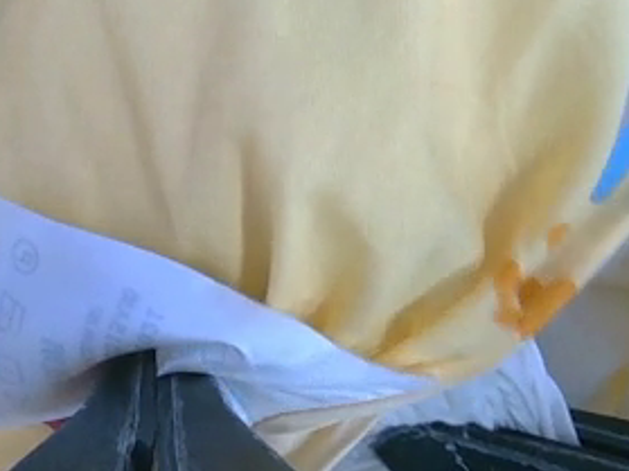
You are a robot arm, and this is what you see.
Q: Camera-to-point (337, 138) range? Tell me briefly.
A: Estimated at 13.1 centimetres.
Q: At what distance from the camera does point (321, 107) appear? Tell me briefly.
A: Point (321, 107) sits about 13.0 centimetres away.
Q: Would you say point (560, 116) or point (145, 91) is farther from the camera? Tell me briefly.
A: That would be point (560, 116).
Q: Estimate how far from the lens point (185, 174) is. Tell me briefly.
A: About 12.7 centimetres from the camera.
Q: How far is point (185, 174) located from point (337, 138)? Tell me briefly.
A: Roughly 2.3 centimetres in a straight line.
